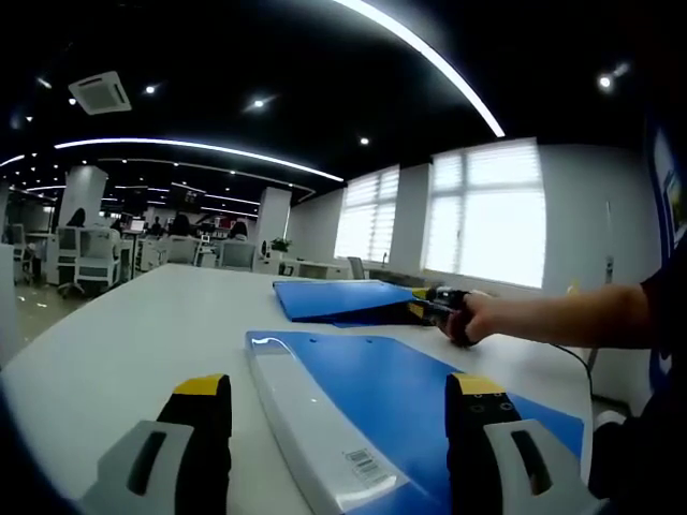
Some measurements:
How far is the point at (229, 171) from where the picture was taken in feet?
Answer:
15.1 ft.
Estimate how far from the lens the point at (509, 273) is. [feet]
Answer:
6.5 ft.
Let me know the depth of the point at (368, 391). [feet]
Answer:
0.5 ft.
